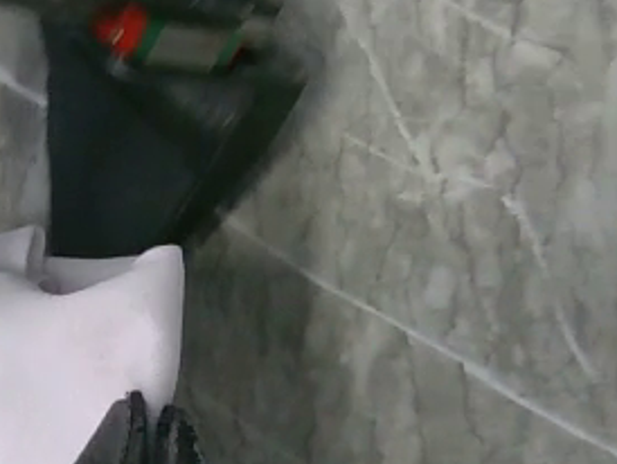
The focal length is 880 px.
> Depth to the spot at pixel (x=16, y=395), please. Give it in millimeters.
199
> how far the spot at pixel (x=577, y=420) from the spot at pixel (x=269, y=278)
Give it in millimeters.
78
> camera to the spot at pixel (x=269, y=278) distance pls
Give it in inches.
8.6
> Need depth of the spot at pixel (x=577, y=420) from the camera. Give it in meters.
0.202
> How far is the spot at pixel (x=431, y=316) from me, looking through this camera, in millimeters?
212
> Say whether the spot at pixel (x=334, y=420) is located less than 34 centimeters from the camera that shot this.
yes
